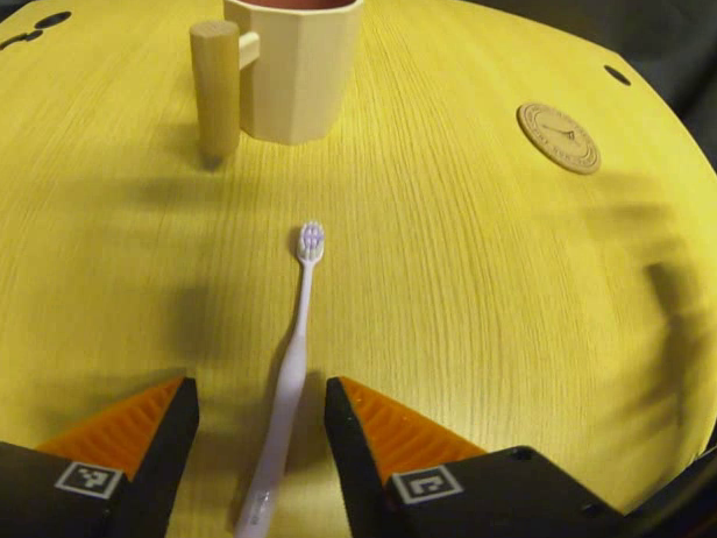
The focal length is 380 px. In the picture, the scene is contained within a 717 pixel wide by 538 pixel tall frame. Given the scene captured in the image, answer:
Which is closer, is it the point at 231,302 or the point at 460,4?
the point at 231,302

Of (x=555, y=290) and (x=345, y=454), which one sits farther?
(x=555, y=290)

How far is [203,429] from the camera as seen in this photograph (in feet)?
0.444

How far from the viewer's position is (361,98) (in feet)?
0.803

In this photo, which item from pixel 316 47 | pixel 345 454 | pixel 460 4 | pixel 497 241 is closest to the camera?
pixel 345 454

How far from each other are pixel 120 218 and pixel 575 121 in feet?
1.305

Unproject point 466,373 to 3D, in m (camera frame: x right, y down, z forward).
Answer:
(0.055, 0.059, 0.174)

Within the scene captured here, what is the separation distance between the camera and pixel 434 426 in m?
0.116

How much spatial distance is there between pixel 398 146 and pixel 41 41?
1.292 feet

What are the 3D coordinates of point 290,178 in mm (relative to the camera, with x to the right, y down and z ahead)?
(-37, -57, 199)

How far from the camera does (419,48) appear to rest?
301 millimetres

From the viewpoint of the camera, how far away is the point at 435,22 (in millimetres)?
342

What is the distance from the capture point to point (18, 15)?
228 millimetres

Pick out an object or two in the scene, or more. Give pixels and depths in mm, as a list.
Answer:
- round coaster [559, 139]: 278 mm
- yellow wood-grain table [15, 256]: 137 mm
- cup [292, 56]: 145 mm
- toothbrush [284, 384]: 147 mm

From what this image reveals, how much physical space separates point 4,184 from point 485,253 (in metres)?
0.302

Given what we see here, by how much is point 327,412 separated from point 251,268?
0.083 meters

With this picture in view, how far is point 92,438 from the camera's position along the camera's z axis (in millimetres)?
82

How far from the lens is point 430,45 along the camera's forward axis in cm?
30.8
